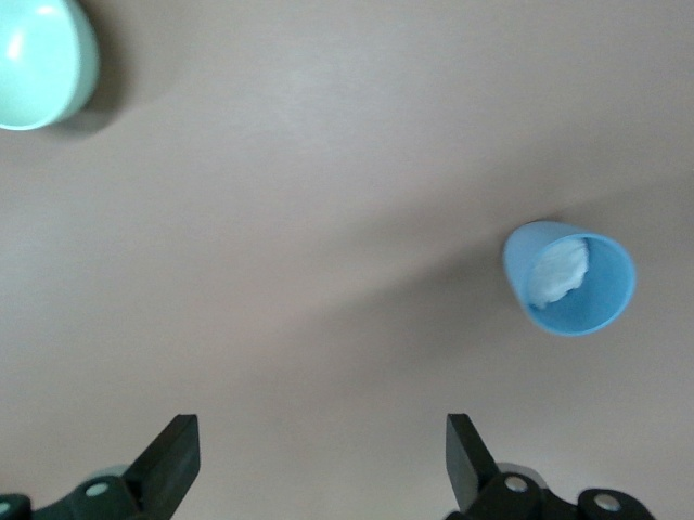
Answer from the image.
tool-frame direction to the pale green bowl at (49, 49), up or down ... up
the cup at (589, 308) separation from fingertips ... 26.2 cm
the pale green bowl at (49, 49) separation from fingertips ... 41.7 cm
